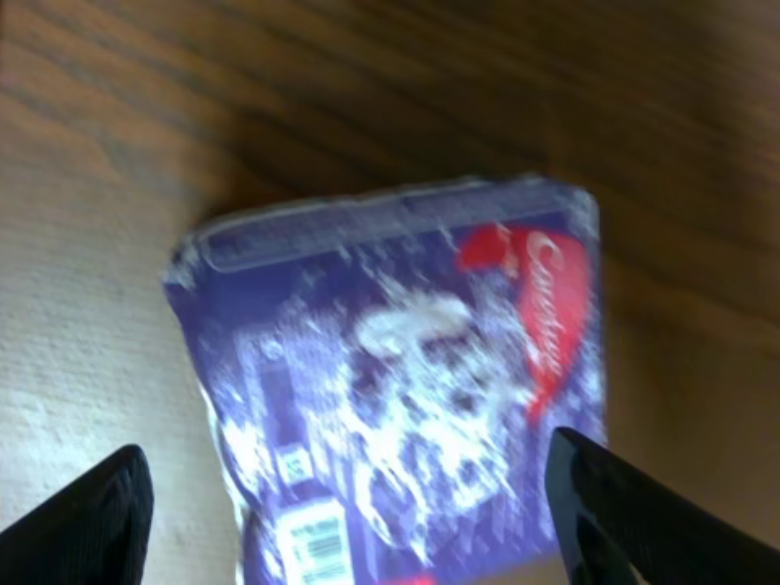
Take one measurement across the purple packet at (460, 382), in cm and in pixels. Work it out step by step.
Physical size ≈ 11.4 cm
Edges: (212, 411), (601, 366)
Size in the image = √((601 − 212)² + (411 − 366)²) = 392 px
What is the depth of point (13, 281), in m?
0.17
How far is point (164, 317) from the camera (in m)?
0.18
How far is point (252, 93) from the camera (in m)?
0.17
